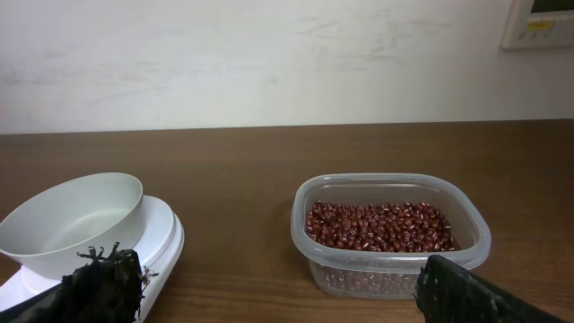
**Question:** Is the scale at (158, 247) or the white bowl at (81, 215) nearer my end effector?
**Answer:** Closest is the scale.

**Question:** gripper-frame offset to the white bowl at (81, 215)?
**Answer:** It's 22.9 cm left, 11.8 cm down and 19.5 cm forward in the gripper's frame.

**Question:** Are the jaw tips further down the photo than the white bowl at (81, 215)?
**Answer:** Yes.

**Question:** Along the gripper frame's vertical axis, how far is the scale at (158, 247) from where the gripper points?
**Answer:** The TCP, moving up or down in the gripper's frame to center on the scale at (158, 247), needs to go 12.8 cm down.

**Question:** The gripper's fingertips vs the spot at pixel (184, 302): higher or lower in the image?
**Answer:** The gripper's fingertips are higher in the image.

